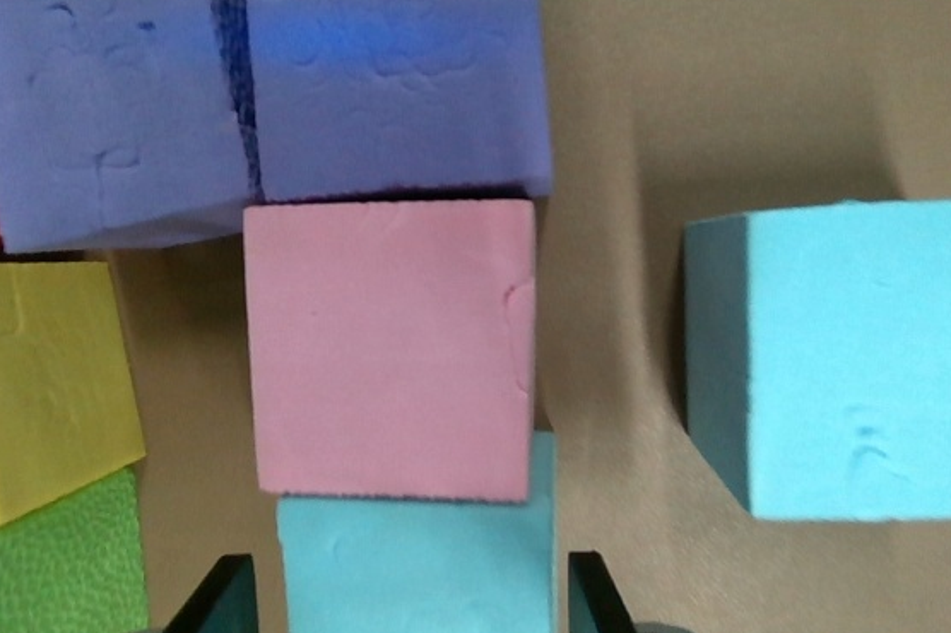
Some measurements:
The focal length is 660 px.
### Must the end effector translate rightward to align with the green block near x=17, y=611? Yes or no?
No

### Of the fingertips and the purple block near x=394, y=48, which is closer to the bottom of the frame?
The fingertips

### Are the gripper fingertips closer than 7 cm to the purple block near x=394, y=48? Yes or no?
No

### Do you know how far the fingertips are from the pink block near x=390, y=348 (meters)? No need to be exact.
0.06

